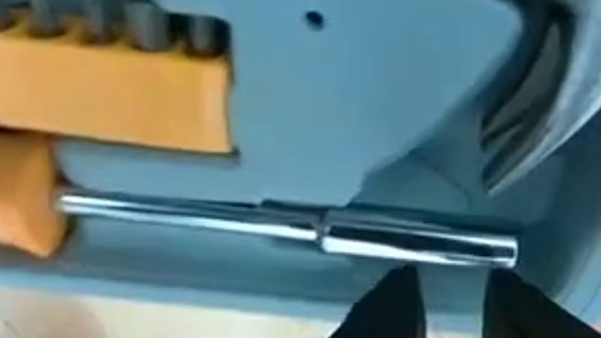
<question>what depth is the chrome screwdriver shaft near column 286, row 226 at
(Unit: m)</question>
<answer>Roughly 0.121 meters.</answer>
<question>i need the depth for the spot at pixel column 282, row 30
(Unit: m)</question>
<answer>Roughly 0.097 meters.</answer>
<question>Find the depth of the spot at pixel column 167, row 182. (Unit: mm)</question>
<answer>Roughly 121 millimeters.</answer>
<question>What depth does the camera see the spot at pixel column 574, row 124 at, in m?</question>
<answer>Roughly 0.094 meters.</answer>
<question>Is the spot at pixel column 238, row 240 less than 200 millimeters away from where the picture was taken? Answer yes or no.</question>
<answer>Yes.</answer>
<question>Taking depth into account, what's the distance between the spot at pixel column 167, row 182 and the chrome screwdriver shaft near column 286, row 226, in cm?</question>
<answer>Roughly 2.1 centimeters.</answer>
